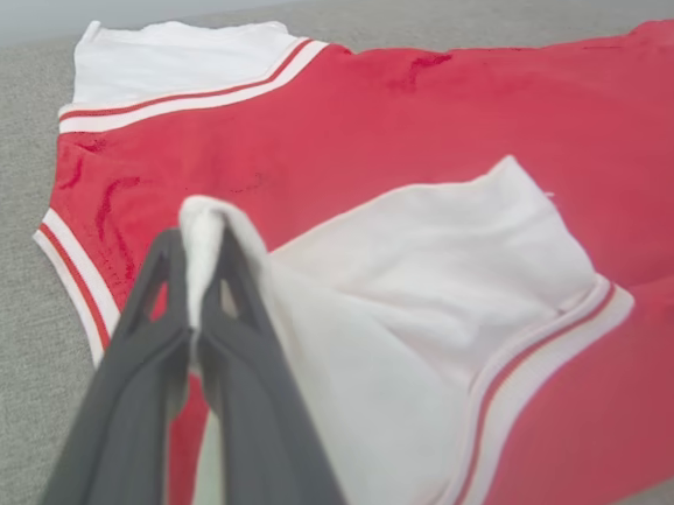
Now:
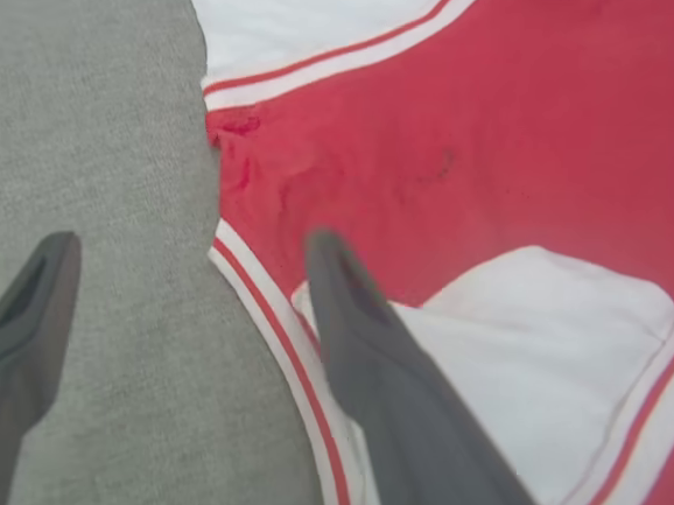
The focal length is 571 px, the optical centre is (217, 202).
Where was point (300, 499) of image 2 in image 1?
out of view
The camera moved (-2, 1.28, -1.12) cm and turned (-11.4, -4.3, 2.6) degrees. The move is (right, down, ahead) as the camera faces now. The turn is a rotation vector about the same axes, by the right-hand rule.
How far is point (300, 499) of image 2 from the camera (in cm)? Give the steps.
Match in image 1: out of view, so can't triangulate
Estimated depth: about 19.1 cm
